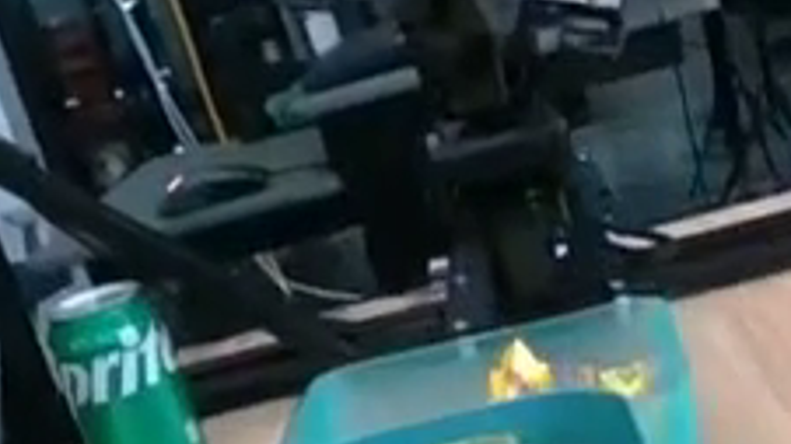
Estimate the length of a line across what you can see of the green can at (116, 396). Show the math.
True span ≈ 5.7 cm
Opposite edges: (76, 410), (176, 377)
Apparent span = √((176 − 76)² + (410 − 377)²) = 105 px
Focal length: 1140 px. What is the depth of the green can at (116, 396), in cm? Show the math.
Distance from the camera = focal length × true span / apparent span = 1140 × 5.7 / 105 = 61.9 cm
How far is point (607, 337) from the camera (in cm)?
57.4
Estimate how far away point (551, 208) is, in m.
0.750
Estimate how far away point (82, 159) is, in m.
3.828
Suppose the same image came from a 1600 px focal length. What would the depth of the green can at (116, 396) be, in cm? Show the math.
Distance from the camera = focal length × true span / apparent span = 1600 × 5.7 / 105 = 86.9 cm
